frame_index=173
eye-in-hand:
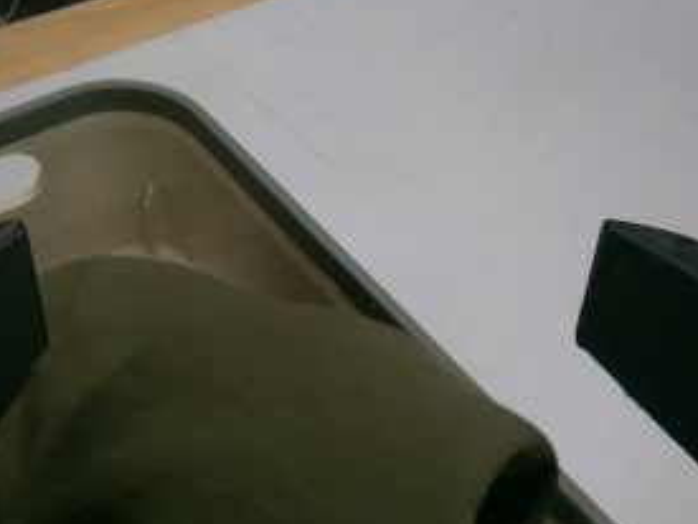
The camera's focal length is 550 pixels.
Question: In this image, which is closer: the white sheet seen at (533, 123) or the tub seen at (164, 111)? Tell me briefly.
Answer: The tub is nearer.

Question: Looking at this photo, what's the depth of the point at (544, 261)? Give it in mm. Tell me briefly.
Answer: That's 307 mm.

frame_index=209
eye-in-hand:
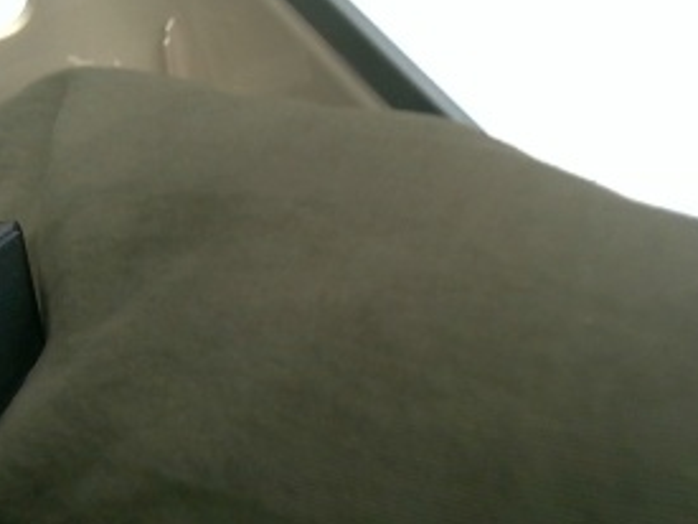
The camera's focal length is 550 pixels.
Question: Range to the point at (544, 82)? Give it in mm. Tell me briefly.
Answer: Looks like 266 mm.

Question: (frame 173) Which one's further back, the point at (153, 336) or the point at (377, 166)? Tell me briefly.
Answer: The point at (377, 166), by depth.

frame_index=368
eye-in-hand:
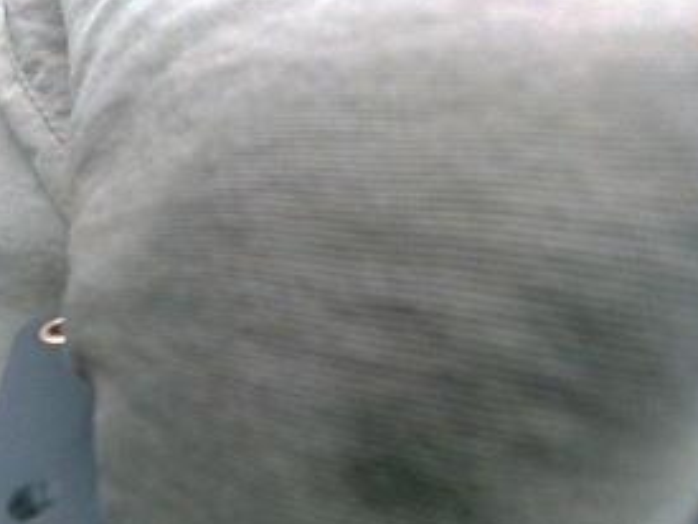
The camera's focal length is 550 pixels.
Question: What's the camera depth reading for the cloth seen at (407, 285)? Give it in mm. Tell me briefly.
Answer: It's 55 mm away.

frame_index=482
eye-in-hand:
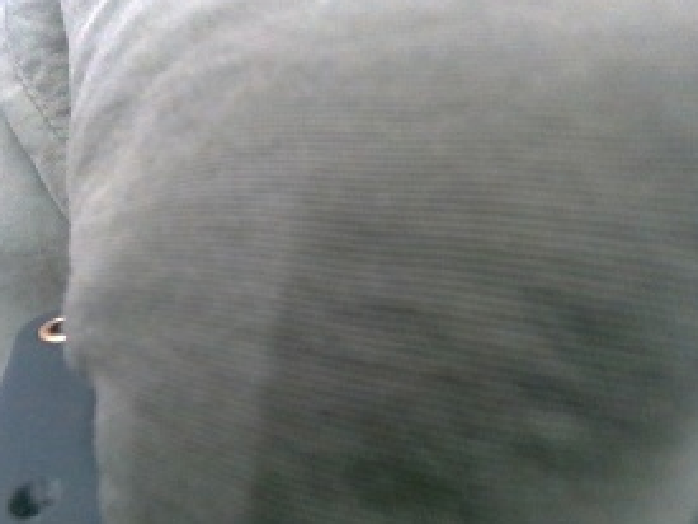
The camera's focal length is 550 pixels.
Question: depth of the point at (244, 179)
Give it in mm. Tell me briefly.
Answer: Looks like 63 mm.

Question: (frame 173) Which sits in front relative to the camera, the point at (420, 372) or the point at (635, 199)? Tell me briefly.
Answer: That's the point at (420, 372).

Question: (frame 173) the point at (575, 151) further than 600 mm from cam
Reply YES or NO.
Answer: NO

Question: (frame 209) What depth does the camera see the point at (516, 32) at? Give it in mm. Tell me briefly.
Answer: Roughly 279 mm from the viewpoint.

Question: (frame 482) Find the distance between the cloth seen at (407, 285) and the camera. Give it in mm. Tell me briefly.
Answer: 55 mm, roughly.

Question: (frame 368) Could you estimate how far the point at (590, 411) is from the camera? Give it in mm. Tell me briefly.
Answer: Roughly 55 mm.

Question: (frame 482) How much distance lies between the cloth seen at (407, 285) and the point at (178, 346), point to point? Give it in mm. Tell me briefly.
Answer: Roughly 27 mm in a straight line.

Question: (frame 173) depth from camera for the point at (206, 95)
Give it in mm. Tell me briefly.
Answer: The camera is 344 mm from the point at (206, 95).

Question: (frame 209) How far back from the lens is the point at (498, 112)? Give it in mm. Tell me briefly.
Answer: Approximately 253 mm.

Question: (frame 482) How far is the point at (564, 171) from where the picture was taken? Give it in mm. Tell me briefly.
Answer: 54 mm.

